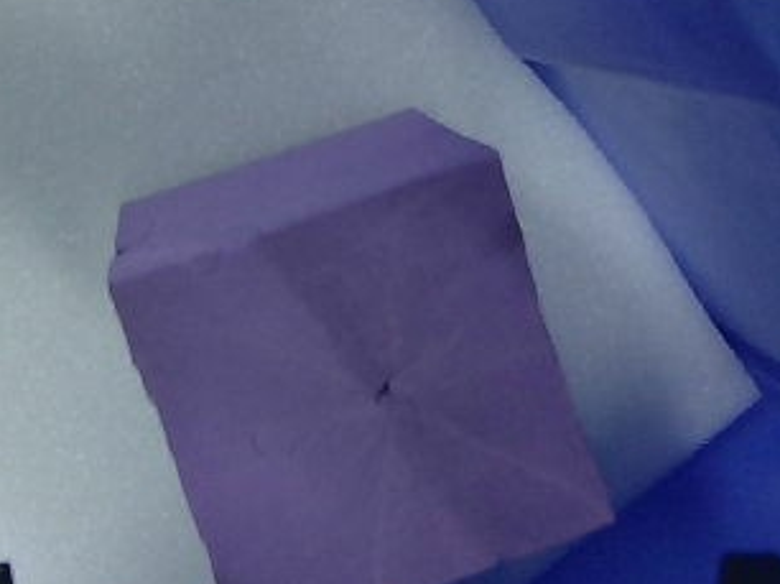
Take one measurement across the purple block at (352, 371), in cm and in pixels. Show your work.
Physical size ≈ 5.7 cm
Opposite edges: (169, 438), (538, 305)
Size in the image = √((538 - 169)² + (438 - 305)²) = 392 px
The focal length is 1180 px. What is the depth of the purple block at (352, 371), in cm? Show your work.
Distance = focal length × physical size / size in the image = 1180 × 5.7 / 392 = 17.2 cm
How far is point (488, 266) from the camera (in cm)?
16.9
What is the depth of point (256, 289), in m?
0.168
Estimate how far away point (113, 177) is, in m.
0.225
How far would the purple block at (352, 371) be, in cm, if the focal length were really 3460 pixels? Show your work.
Distance = focal length × physical size / size in the image = 3460 × 5.7 / 392 = 50.3 cm
